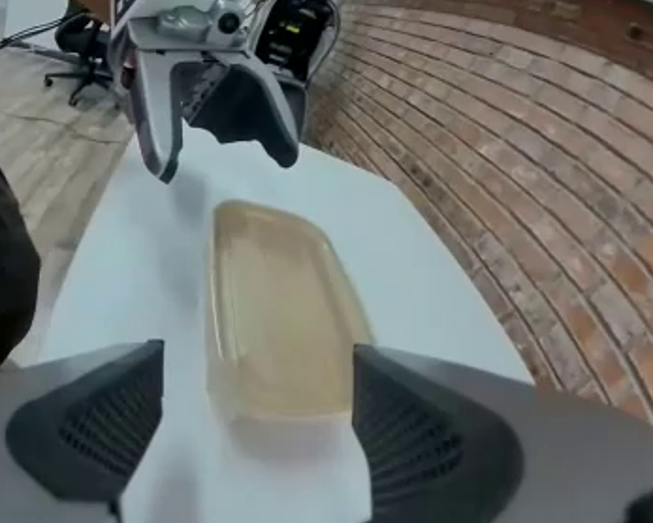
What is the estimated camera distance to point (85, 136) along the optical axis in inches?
44.62

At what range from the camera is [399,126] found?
95.6cm

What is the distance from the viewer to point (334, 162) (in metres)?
0.603

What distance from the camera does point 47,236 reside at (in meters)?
0.763

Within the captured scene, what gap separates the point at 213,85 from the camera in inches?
7.88

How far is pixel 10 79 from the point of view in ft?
2.975

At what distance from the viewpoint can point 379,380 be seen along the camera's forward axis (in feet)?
0.295

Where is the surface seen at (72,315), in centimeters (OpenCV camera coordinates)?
(-16.5, 4.5, 14.3)

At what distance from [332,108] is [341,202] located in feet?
3.612

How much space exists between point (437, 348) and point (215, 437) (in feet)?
0.931

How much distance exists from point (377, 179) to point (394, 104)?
1.666 ft

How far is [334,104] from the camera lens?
133.4 centimetres

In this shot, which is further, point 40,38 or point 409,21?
point 40,38

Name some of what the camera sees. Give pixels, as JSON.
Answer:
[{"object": "container", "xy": [281, 330]}]

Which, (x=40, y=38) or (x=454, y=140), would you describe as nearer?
(x=454, y=140)

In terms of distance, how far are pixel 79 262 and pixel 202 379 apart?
129mm

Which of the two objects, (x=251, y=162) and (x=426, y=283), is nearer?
(x=251, y=162)

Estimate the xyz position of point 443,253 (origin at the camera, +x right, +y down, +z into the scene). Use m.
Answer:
(0.241, -0.013, 0.597)
